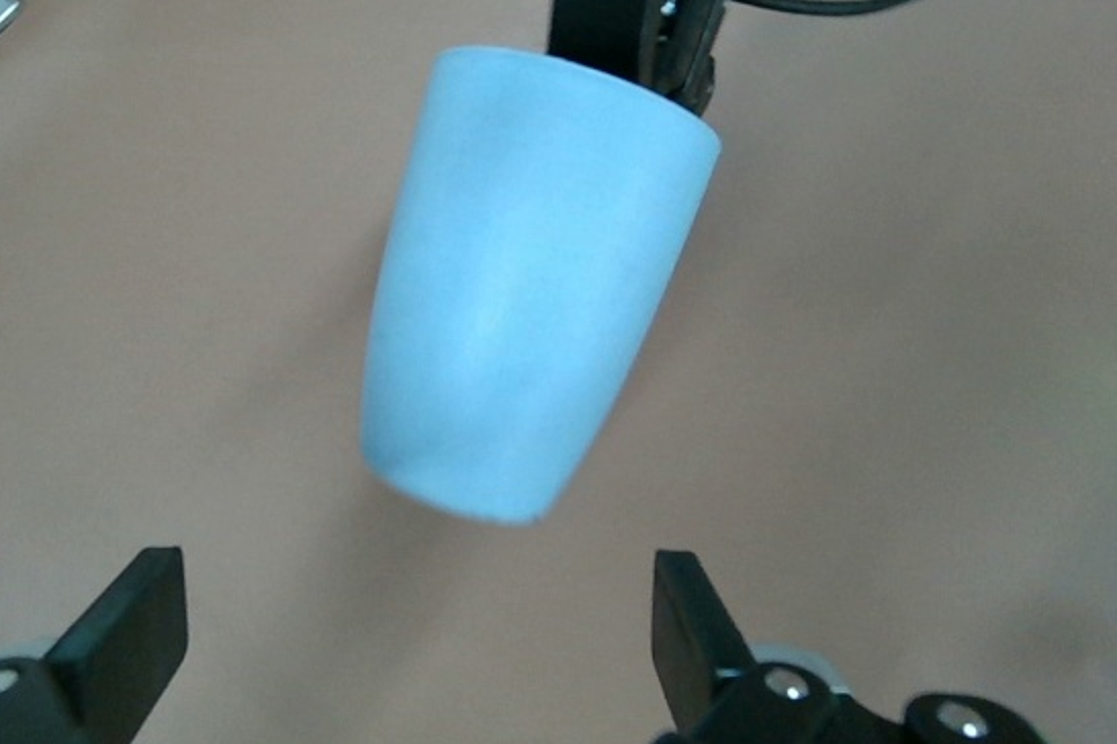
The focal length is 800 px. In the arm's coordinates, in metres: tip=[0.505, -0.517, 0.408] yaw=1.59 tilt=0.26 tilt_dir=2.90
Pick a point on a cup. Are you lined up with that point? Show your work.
Cup: pixel (555, 178)
Going straight down, the gripper lands at: (418, 479)
Gap right in the picture ≈ 0.043 m
Gap up in the picture ≈ 0.112 m
Picture right, in the arm's axes = (cos(yaw), sin(yaw)) = (cos(1.59), sin(1.59)) = (-0.019, 1.000)
Picture up, in the arm's axes = (-sin(yaw), cos(yaw)) = (-1.000, -0.019)
Move = gap right × picture right + gap up × picture up = 0.043 × (-0.019, 1.000) + 0.112 × (-1.000, -0.019) = (-0.113, 0.041) m
Goal = tip + move = (0.505, -0.517) + (-0.113, 0.041) = (0.392, -0.476) m
Length of the move = √((-0.113)² + 0.041²) = 0.120 m
Lined up (within 0.02 m)? 0.120 ≥ 0.02, so no
